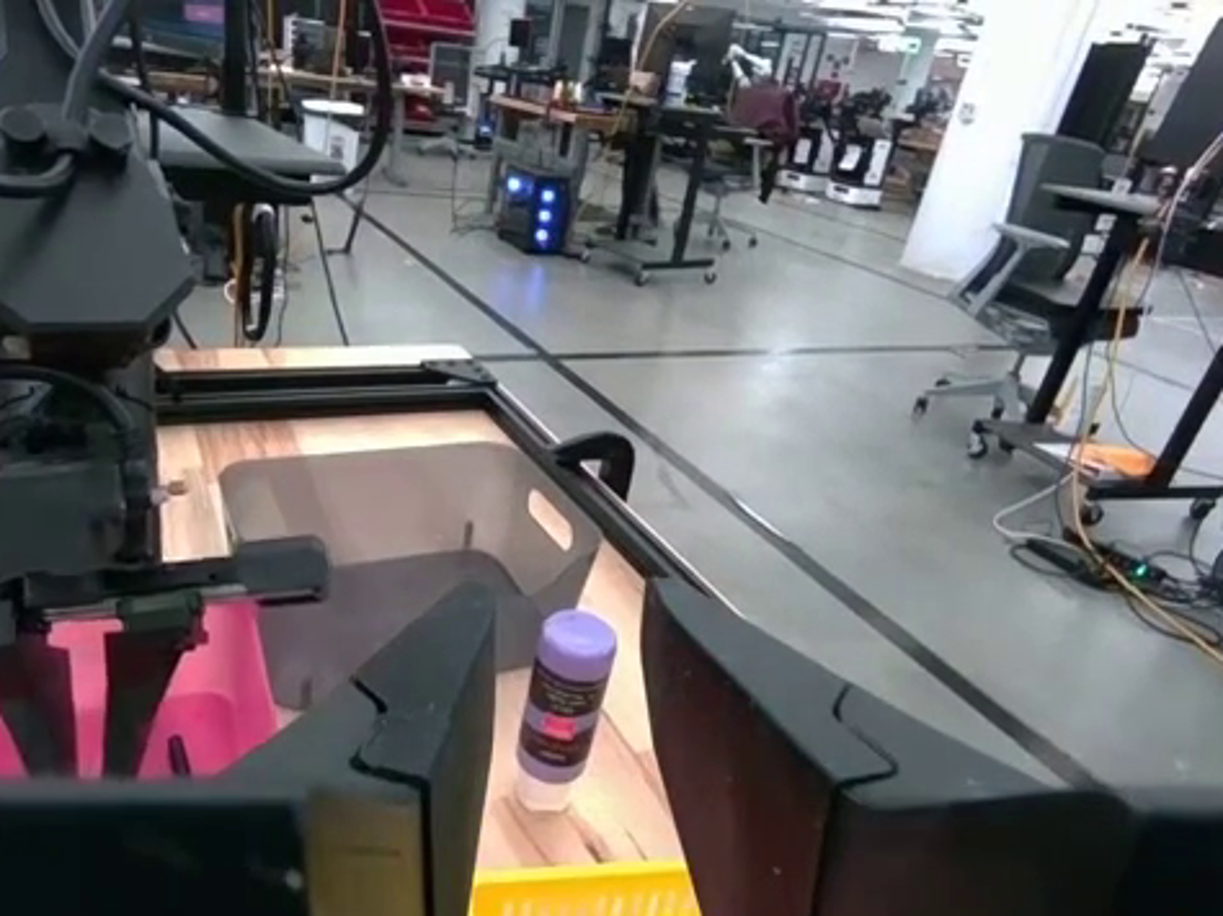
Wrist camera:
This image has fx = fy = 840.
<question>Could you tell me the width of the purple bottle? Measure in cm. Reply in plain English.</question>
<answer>The purple bottle has a width of 3.2cm.</answer>
